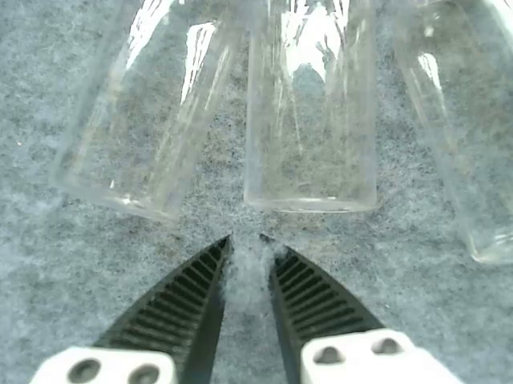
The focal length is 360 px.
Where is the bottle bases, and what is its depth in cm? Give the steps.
Pixel: (308, 193)
Endpoints: (248, 106), (374, 106)
Apparent size = 374 - 248 = 126 px
Physical size: about 4.8 cm
Distance = focal length * physical size / apparent size = 360 * 4.8 / 126 = 13.7 cm
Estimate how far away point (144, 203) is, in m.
0.137
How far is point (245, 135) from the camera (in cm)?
13.7
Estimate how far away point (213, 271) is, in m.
0.110
